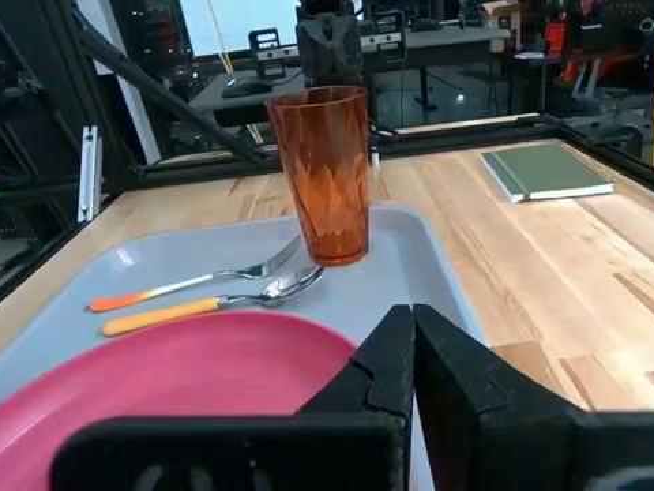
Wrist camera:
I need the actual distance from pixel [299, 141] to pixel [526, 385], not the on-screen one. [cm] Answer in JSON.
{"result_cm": 33.4}
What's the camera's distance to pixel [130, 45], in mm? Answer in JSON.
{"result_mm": 3234}
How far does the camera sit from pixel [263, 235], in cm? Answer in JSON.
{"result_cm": 50.5}
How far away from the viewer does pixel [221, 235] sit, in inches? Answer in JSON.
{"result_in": 20.0}
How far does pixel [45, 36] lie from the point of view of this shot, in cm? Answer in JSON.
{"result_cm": 64.2}
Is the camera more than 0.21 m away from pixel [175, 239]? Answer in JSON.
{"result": true}
